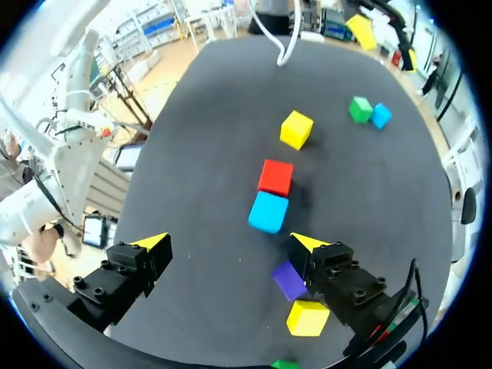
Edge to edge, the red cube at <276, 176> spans 3.0 centimetres.
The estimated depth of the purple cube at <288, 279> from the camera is 11.2 centimetres.
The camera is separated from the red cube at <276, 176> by 15.4 centimetres.
